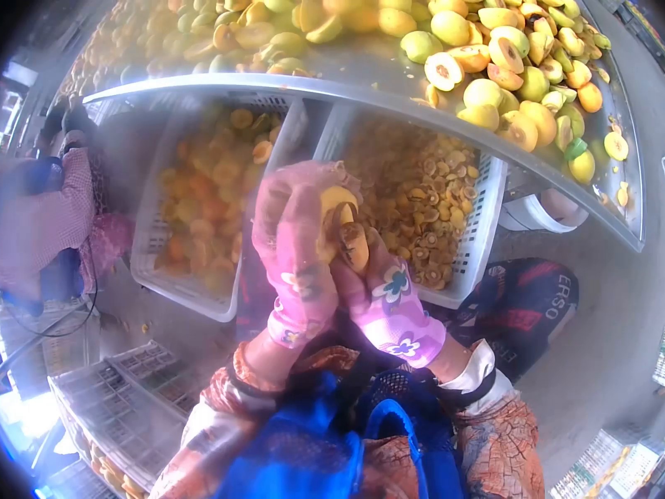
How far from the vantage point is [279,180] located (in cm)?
16.5

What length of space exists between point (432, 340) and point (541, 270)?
183mm

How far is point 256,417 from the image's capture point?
243 mm

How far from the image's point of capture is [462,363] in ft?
0.728

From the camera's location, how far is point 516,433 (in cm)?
16.8

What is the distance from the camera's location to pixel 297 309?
0.613ft

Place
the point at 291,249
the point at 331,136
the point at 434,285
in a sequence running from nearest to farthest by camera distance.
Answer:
1. the point at 291,249
2. the point at 331,136
3. the point at 434,285

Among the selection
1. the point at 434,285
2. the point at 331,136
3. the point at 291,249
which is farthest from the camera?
the point at 434,285

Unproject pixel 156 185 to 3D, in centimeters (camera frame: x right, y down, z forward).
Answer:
(-48.3, -17.7, 56.2)

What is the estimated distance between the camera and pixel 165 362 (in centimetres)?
73.7

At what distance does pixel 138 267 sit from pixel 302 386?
0.564 m

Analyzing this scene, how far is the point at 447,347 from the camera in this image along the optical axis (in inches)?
8.87

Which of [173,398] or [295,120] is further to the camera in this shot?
[173,398]

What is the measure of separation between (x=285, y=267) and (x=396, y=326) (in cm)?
11.1

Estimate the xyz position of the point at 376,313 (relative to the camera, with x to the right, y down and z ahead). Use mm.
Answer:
(37, 54, 209)

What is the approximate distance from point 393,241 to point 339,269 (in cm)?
34.9

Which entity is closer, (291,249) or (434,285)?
(291,249)

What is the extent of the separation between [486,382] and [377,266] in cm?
18.9

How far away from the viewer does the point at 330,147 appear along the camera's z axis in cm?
48.2

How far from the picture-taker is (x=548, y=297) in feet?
0.723

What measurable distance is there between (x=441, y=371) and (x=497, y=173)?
39.2 cm

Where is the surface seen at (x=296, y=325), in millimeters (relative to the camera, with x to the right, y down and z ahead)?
(-30, 61, 198)
